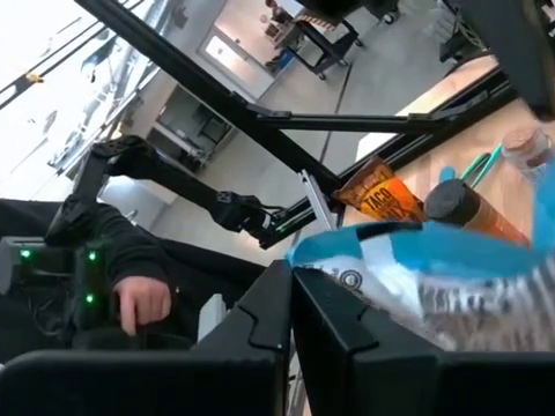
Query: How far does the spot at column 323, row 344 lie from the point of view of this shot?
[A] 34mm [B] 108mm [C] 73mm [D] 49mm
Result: C
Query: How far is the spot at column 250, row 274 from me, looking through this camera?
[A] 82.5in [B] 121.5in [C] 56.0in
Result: C
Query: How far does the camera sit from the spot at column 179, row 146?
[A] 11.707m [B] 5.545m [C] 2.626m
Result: B
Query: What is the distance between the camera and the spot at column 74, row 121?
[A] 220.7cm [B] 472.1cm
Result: B
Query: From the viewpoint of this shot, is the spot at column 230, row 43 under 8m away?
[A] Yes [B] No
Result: A
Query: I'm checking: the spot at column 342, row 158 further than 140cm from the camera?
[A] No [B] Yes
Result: B
